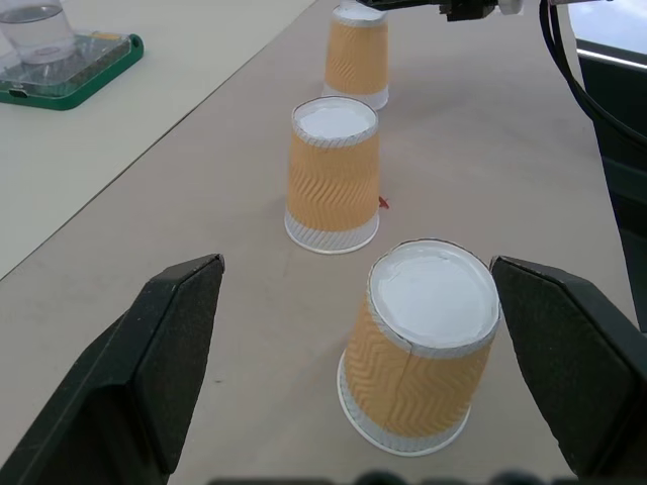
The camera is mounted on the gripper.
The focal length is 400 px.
what depth is point (506, 163) at
(A) 34.5 inches
(B) 54.9 inches
(C) 13.6 inches
(D) 21.7 inches
-> (C) 13.6 inches
What's the camera-distance offset of point (344, 56) beyond point (110, 348)?
(A) 12.4 inches
(B) 7.4 inches
-> (A) 12.4 inches
Can you tell how far point (250, 188) is from the camera?
(A) 25.9 inches
(B) 52.8 inches
(C) 12.7 inches
(D) 107.6 inches
-> (C) 12.7 inches
Between point (448, 80) and point (140, 380), which is further from where the shot was taken?
(A) point (140, 380)
(B) point (448, 80)
-> (B) point (448, 80)
How far back from the lens is point (160, 284)?
(A) 4.7 inches
(B) 3.0 inches
(C) 11.1 inches
(D) 7.2 inches
-> (B) 3.0 inches
